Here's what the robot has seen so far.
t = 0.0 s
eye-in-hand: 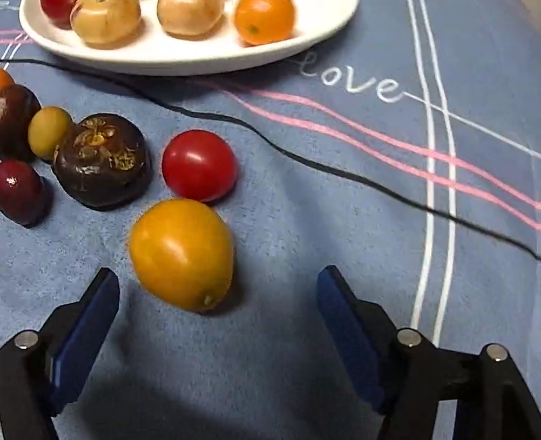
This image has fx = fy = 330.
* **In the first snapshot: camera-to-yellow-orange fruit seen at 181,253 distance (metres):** 0.103
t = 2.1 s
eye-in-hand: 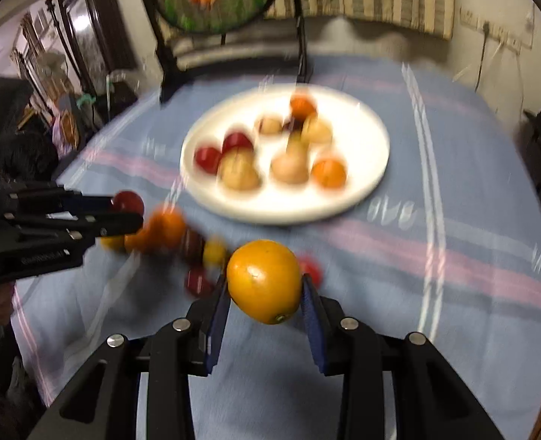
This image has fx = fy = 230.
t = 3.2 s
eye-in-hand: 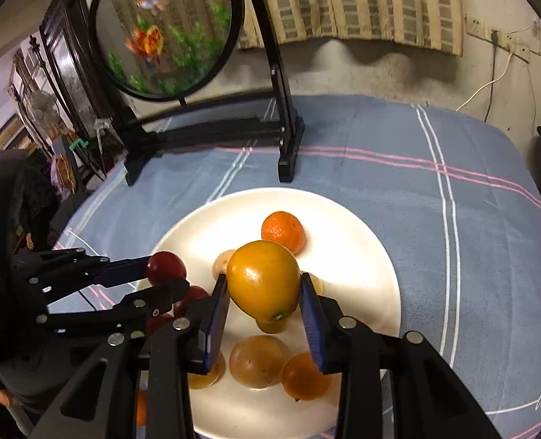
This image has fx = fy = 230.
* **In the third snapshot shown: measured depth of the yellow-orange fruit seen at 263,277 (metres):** 0.096
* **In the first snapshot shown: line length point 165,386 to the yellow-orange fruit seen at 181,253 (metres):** 0.054
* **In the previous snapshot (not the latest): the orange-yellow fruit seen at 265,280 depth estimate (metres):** 0.097
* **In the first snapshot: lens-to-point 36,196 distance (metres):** 0.121
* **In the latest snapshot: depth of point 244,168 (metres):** 0.351
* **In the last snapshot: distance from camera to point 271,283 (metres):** 0.095
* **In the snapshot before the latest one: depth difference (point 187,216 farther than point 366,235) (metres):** 0.048
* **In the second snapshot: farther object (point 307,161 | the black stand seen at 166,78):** black stand seen at 166,78
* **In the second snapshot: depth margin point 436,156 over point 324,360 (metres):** 0.176
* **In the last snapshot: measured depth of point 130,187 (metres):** 0.403
